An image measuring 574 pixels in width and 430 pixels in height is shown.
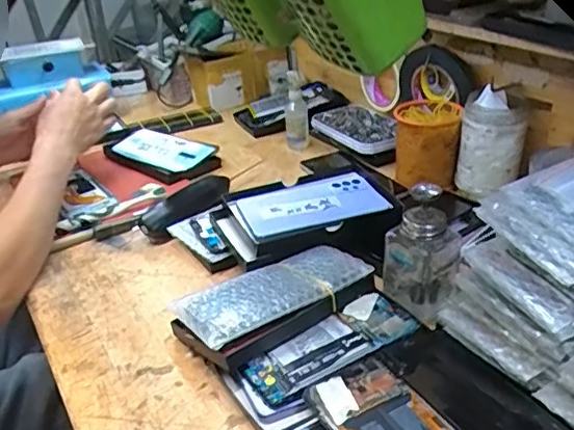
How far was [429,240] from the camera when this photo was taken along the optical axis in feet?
1.640

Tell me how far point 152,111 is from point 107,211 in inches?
13.99

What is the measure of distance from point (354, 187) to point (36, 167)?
0.340m

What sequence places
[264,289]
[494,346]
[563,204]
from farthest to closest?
1. [264,289]
2. [494,346]
3. [563,204]

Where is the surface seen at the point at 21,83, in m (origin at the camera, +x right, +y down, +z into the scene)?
(-0.386, -0.191, 0.852)

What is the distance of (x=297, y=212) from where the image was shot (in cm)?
61.7

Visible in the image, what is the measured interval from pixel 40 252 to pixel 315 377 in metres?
0.326

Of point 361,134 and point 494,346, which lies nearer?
point 494,346

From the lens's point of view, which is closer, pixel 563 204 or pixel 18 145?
pixel 563 204

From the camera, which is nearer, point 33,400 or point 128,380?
point 128,380

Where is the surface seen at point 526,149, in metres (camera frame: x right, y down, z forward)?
(0.272, -0.075, 0.665)

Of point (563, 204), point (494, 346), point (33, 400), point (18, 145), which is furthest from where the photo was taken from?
point (18, 145)

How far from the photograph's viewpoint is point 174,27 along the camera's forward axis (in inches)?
40.67

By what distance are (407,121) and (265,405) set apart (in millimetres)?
391

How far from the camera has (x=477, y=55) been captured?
691mm

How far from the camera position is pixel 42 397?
0.690 meters

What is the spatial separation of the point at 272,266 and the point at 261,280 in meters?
0.027

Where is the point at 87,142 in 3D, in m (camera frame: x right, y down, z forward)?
(-0.244, -0.089, 0.719)

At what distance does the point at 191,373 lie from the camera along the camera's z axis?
19.37 inches

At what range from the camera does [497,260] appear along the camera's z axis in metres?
0.436

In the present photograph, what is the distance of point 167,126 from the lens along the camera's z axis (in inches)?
36.15

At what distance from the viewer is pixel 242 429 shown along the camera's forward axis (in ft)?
1.447

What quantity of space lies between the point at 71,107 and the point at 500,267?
50.2 centimetres
